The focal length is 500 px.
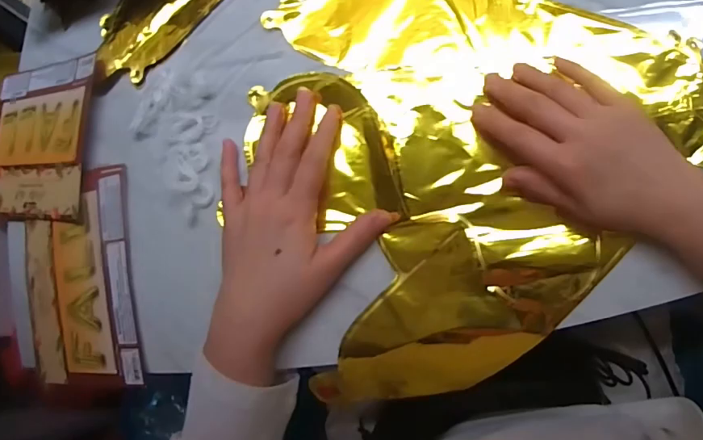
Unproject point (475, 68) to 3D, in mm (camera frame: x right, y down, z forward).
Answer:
(95, -119, 370)

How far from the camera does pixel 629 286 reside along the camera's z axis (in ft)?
1.051

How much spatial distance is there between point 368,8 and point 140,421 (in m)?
0.854

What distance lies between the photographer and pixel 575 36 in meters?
0.347

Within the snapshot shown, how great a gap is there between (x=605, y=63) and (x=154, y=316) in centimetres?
44.0

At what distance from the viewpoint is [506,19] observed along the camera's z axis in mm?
367

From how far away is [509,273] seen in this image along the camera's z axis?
1.140ft

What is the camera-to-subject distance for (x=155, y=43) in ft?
1.466

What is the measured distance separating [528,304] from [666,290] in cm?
10.5

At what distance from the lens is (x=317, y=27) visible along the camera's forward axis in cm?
40.7

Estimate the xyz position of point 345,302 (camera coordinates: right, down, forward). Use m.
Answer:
(-0.006, 0.062, 0.375)

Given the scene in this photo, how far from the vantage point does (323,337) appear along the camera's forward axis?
376mm

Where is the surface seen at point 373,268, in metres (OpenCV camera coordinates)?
(0.016, 0.036, 0.372)

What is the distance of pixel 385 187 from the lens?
370 mm

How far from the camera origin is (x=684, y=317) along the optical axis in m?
0.603
